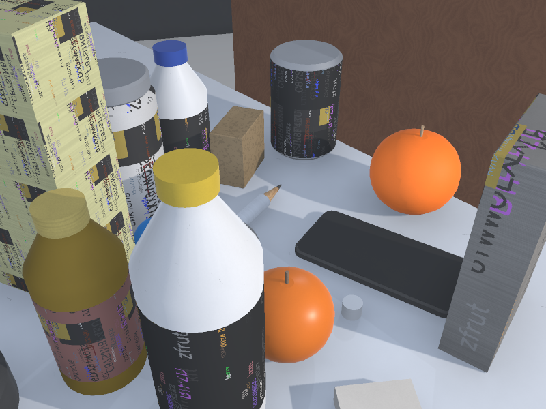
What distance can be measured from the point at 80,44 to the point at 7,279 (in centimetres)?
21.5

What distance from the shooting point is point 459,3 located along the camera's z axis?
31.12 inches

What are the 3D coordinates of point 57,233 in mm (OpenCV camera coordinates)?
(-118, 16, 300)

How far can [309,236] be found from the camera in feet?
1.58

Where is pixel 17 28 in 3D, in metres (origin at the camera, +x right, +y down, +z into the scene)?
(-0.137, -0.094, 0.293)

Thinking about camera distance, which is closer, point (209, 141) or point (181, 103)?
point (181, 103)

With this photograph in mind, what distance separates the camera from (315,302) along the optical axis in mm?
358

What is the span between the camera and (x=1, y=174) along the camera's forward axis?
14.20 inches

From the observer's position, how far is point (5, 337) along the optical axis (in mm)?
405

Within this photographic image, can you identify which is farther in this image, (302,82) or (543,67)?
(543,67)

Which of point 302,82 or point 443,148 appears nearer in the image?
point 443,148

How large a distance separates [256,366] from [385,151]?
0.828 feet

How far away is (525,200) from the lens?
29.8cm

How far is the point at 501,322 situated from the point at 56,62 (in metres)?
0.32

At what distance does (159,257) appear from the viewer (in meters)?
0.26

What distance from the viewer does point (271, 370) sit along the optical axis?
38.2 centimetres

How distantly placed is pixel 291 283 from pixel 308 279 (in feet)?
0.05
